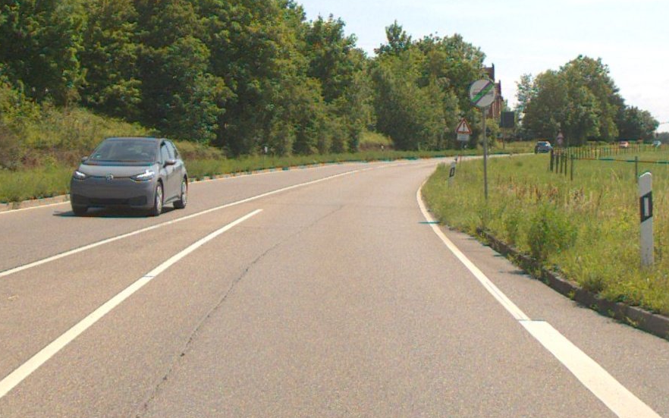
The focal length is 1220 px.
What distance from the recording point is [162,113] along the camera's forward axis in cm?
7097

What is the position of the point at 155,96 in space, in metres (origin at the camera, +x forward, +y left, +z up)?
(70.87, 10.46, 6.22)

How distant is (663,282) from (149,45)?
61.4 m

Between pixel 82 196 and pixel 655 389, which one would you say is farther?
pixel 82 196

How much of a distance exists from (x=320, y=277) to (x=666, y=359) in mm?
5759

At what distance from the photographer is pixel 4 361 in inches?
338

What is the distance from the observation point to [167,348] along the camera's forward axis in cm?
928

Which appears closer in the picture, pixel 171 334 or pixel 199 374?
pixel 199 374

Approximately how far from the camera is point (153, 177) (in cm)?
2544

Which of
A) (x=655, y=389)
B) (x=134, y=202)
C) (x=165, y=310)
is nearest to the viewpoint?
(x=655, y=389)

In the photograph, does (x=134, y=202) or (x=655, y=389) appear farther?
(x=134, y=202)

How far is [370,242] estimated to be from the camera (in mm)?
19656

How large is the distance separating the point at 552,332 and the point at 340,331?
176 cm

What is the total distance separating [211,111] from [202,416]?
6089 centimetres

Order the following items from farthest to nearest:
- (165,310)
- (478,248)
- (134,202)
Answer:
(134,202) → (478,248) → (165,310)

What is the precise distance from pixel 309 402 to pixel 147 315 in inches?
150

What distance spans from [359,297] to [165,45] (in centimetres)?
6212

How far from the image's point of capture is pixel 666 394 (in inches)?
315

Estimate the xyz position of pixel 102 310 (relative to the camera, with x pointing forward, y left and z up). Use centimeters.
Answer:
(1105, 209, -87)

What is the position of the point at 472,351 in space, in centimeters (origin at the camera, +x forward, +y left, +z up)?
(929, -104, -101)

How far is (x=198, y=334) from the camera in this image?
391 inches

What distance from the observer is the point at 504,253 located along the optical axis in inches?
693

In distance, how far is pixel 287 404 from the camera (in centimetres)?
733
